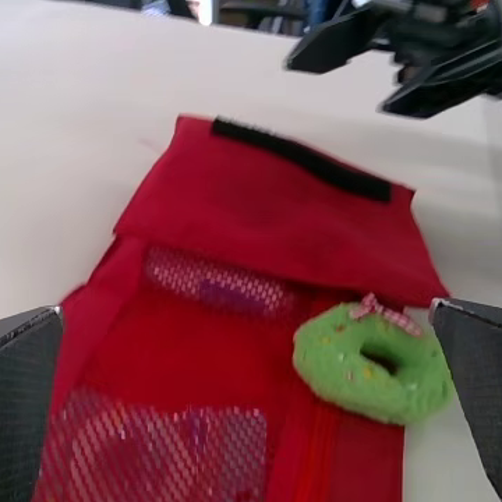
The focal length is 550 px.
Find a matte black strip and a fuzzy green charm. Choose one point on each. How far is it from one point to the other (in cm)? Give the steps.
Matte black strip: at (313, 162), depth ~ 34.4 cm
Fuzzy green charm: at (361, 354), depth ~ 24.5 cm
Difference across the image ~ 10.6 cm
Depth difference = 34.4 - 24.5 = 9.9 cm
Distance = sqrt(difference across the image**2 + depth difference**2) = sqrt(10.6**2 + 9.9**2) = 14.5 cm
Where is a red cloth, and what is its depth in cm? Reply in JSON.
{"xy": [201, 480], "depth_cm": 21.3}
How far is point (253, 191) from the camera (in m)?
0.317
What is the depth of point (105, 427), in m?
0.226
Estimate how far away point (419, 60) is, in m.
0.316
